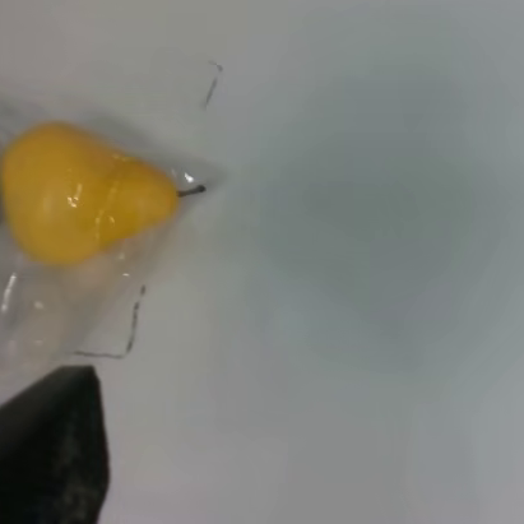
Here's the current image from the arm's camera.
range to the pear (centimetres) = 42
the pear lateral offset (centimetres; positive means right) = -16
